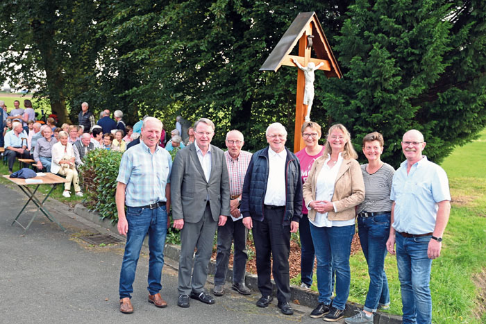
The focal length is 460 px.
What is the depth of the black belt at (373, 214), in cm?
479.7
